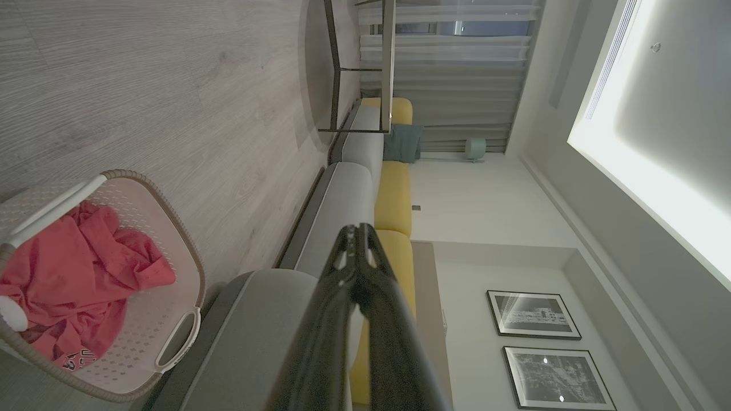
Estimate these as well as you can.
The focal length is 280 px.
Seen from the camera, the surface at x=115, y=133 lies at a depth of 0.5 metres.
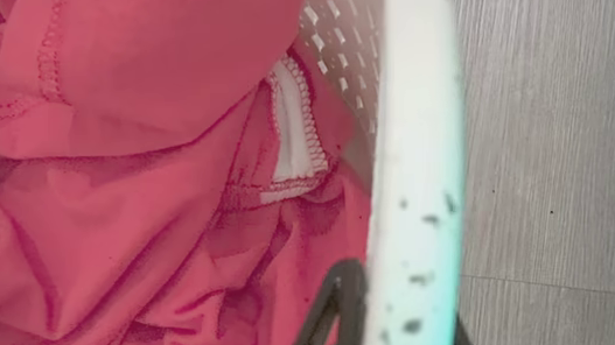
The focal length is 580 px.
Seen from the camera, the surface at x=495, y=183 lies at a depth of 0.5 metres.
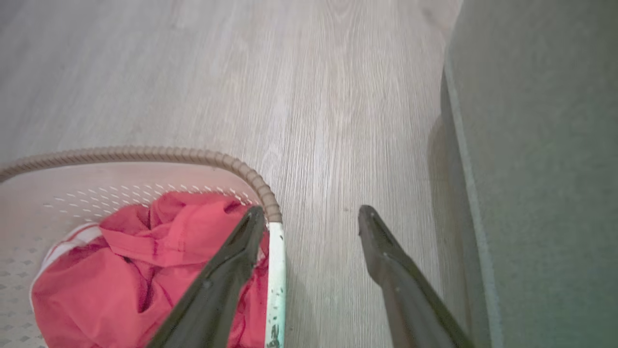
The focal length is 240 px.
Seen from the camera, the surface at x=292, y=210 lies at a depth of 0.4 metres.
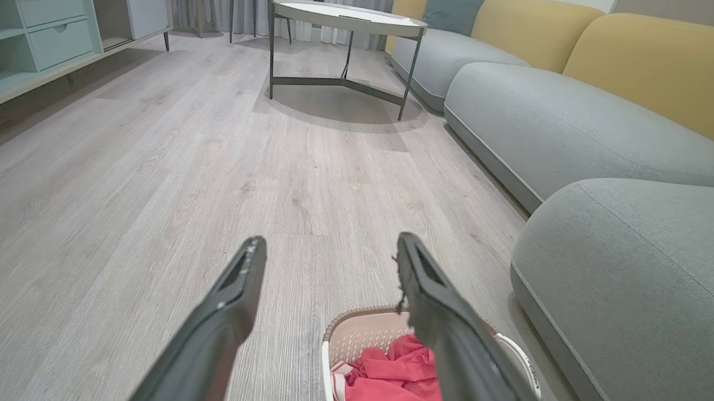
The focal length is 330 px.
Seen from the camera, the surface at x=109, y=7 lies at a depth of 1.7 metres.
